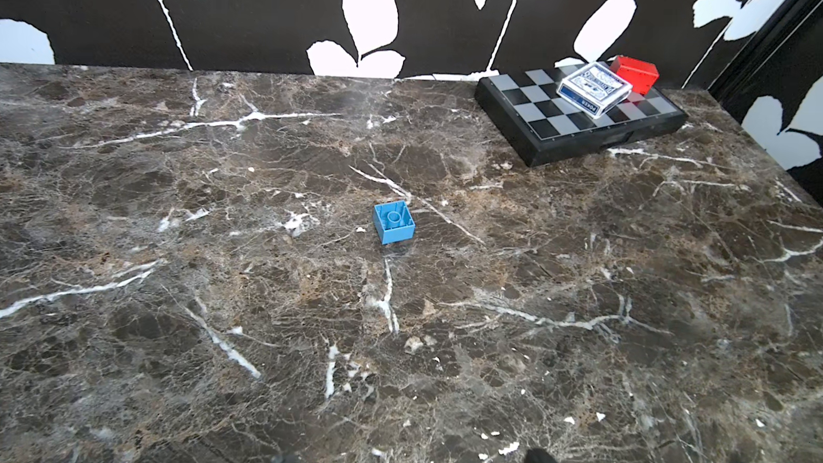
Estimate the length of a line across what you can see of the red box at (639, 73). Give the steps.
Actual size ~ 6.2 cm
Edge pixels: (620, 55), (652, 86)
Apparent size = sqrt((652 - 620)**2 + (86 - 55)**2) = 45 px
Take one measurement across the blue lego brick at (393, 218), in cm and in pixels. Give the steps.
Actual size ~ 3.9 cm
Edge pixels: (389, 202), (398, 240)
Apparent size = sqrt((398 - 389)**2 + (240 - 202)**2) = 39 px
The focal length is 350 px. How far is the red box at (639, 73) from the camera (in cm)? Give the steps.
Distance = focal length * actual size / apparent size = 350 * 6.2 / 45 = 48.2 cm
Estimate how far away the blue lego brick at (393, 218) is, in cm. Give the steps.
Distance = focal length * actual size / apparent size = 350 * 3.9 / 39 = 35.0 cm
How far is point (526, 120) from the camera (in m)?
0.448
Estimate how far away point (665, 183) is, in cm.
47.0
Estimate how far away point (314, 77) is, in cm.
48.1
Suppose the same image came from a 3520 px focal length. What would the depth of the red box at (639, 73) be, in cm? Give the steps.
Distance = focal length * actual size / apparent size = 3520 * 6.2 / 45 = 485.0 cm
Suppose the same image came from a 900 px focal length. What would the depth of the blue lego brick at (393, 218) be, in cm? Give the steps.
Distance = focal length * actual size / apparent size = 900 * 3.9 / 39 = 90.0 cm
